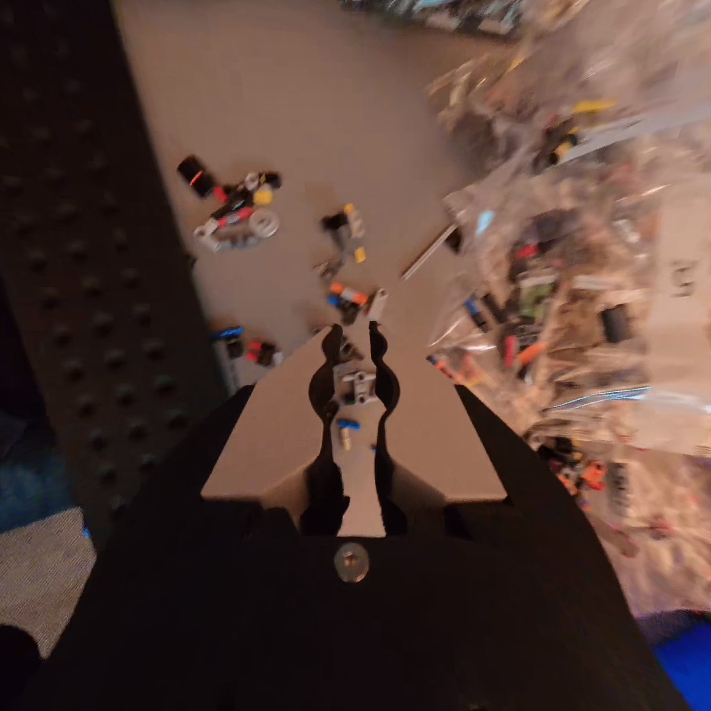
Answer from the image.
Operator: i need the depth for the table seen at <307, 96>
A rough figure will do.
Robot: 21 cm.
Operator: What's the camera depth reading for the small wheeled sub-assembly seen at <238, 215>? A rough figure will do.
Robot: 20 cm.
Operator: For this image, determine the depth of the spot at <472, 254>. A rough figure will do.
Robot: 23 cm.
